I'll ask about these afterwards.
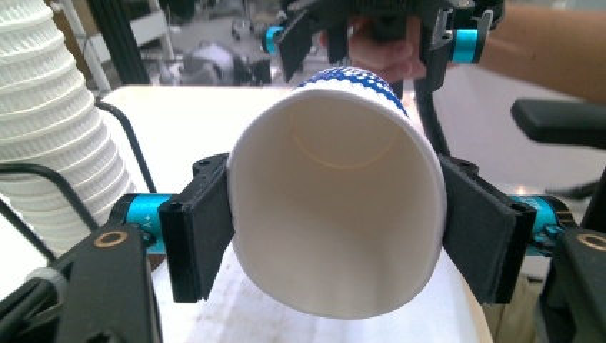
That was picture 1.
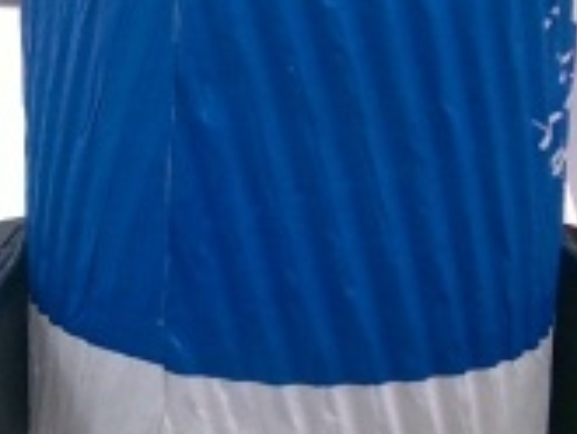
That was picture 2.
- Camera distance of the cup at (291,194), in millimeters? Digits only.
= 69
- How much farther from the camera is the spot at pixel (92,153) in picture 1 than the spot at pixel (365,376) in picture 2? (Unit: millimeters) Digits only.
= 143
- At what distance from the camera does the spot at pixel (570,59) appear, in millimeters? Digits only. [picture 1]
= 285
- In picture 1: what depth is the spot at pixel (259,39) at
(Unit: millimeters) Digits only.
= 2965
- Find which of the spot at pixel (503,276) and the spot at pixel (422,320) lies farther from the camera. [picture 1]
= spot at pixel (422,320)
